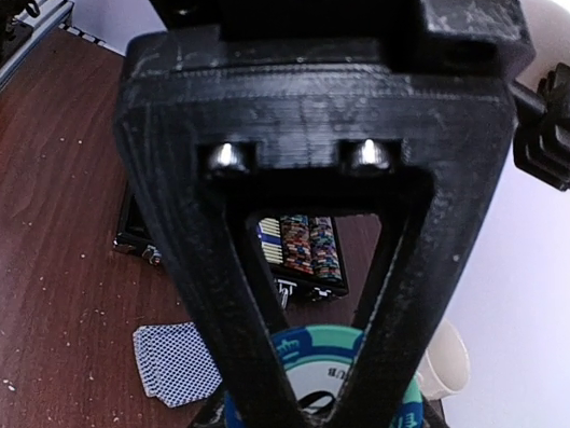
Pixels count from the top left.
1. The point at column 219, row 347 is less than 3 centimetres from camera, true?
No
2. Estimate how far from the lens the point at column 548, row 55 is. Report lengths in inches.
2.8 inches
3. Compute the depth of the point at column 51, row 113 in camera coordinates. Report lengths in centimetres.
36.2 centimetres
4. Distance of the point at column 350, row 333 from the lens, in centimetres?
6.8 centimetres
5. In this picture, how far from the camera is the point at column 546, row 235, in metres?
0.467 metres
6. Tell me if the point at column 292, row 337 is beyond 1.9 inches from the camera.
Yes
